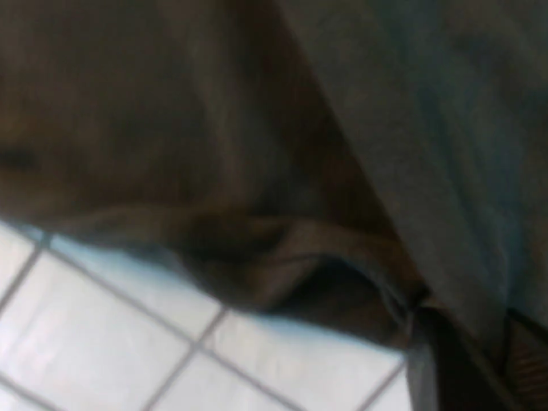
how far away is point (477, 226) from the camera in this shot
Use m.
about 0.13m
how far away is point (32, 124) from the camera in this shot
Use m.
about 0.13m
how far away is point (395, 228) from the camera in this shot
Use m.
about 0.13m
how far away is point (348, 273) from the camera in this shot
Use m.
about 0.13m
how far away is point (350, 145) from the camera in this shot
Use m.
about 0.13m
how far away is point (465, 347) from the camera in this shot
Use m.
about 0.09m
